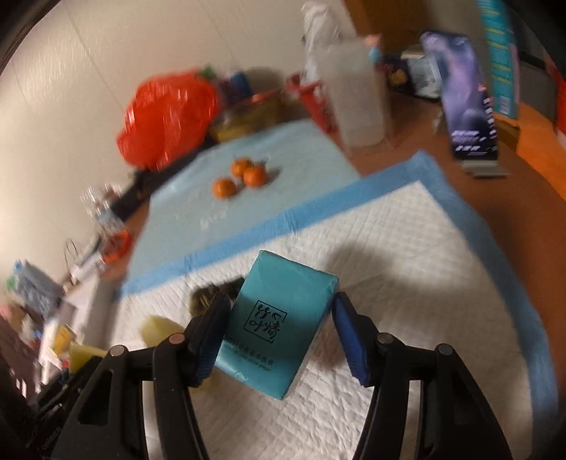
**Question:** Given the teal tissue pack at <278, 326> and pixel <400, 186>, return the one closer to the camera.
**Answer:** The teal tissue pack at <278, 326> is nearer.

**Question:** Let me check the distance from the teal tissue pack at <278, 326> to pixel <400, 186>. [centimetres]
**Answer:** About 18.0 centimetres, straight-line.

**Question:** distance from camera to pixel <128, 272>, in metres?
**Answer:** I'd say 0.306 metres.

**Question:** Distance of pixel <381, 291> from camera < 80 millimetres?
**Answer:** no

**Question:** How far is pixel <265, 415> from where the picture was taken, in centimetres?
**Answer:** The camera is 11.3 centimetres from pixel <265, 415>.

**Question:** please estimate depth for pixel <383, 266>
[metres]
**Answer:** Estimated at 0.154 metres.

